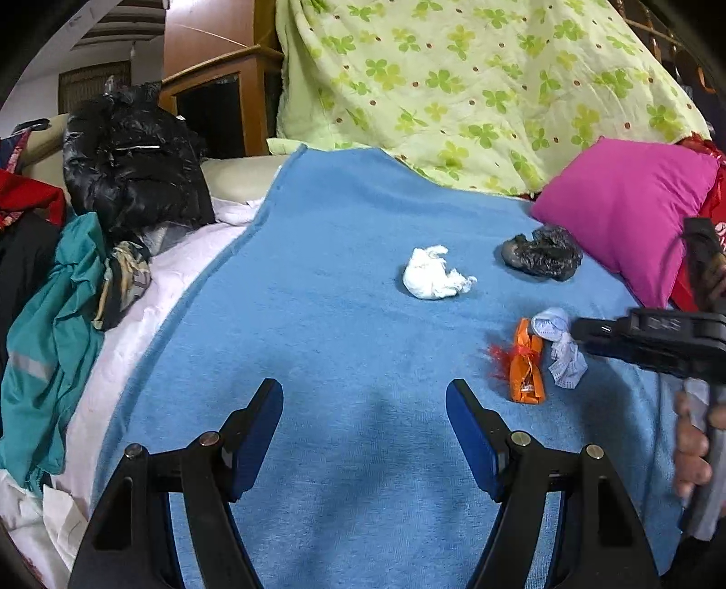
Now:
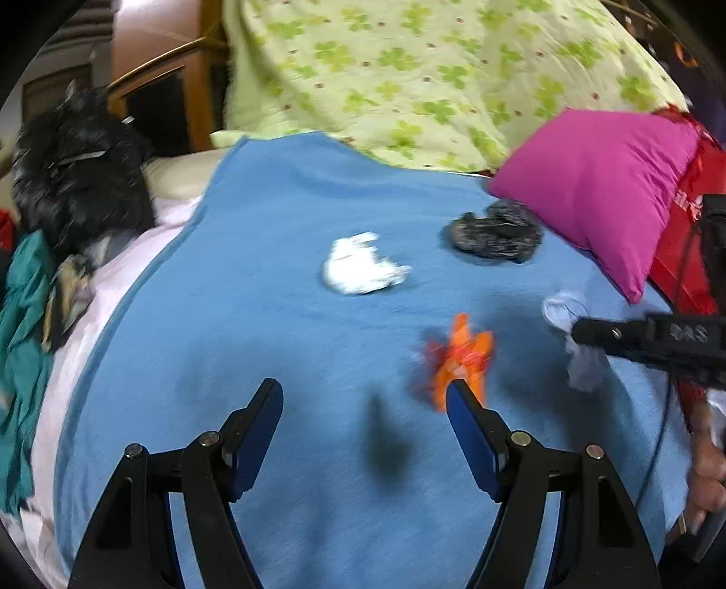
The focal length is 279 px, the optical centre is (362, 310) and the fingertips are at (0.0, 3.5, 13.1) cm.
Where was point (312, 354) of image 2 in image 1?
[394, 348]
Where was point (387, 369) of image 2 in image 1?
[458, 363]
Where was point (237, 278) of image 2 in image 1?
[314, 278]
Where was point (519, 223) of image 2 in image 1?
[562, 246]
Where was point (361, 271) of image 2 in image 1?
[436, 279]
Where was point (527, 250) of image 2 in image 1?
[568, 270]
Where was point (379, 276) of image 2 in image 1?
[450, 284]
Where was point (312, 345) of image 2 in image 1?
[394, 340]
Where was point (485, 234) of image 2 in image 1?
[534, 254]
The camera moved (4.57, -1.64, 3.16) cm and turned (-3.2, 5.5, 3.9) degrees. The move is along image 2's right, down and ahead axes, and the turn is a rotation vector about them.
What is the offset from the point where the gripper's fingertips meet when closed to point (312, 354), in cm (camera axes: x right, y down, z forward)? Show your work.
Same point in image 1: (394, 348)
Lens distortion: small
Corrected for the turn = (394, 348) rotated by (3.2, -5.5, -3.9) degrees = (369, 331)
Shift in x = 369 - 312 = 57 px
Pixels from centre = 369 - 362 = 7 px
Depth = (focal length * move right - pixels from centre * move ahead) / shift = (279 * 4.57 - 7 * 3.16) / 57 = (1275.03 - 22.12) / 57 = 1252.91 / 57 = 22.0 cm
Right of the camera = (x - centre x) * depth / focal length = (312 - 362) * 22.0 / 279 = -3.9 cm
Down from the camera = (y - centre y) * depth / focal length = (354 - 310) * 22.0 / 279 = 3.5 cm
From the fingertips = (right, down, depth) - fingertips = (-3.9, 3.5, 22.0) - (0.0, 3.5, 13.1) = (-3.9, 0.0, 8.9) cm
If I closed now, would that point be between the fingertips? no
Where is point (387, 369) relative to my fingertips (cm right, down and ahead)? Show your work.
Same point in image 1: (458, 363)
Lens distortion: too large to triangulate
Depth ~ 20.4 cm
Right of the camera = (x - centre x) * depth / focal length = (387 - 362) * 20.4 / 279 = 1.8 cm
Down from the camera = (y - centre y) * depth / focal length = (369 - 310) * 20.4 / 279 = 4.3 cm
From the fingertips = (right, down, depth) - fingertips = (1.8, 4.3, 20.4) - (0.0, 3.5, 13.1) = (1.8, 0.8, 7.3) cm
If I closed now, would that point be between the fingertips? no
